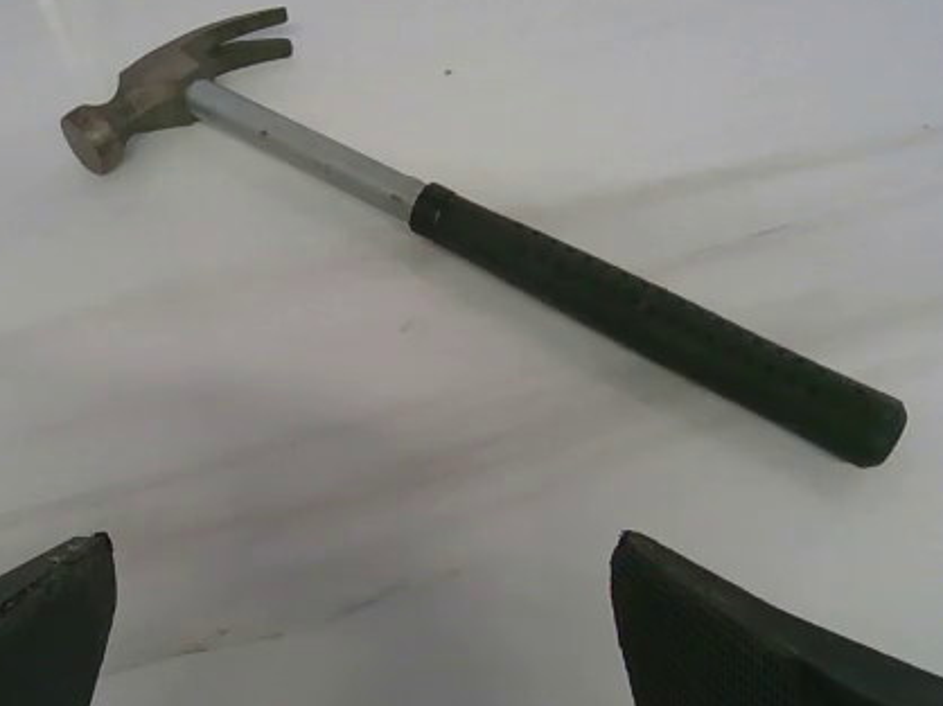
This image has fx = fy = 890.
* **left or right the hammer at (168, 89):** Left.
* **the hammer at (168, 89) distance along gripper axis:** 7 in.
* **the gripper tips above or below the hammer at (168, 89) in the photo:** Below.
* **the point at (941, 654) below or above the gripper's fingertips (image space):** Below.
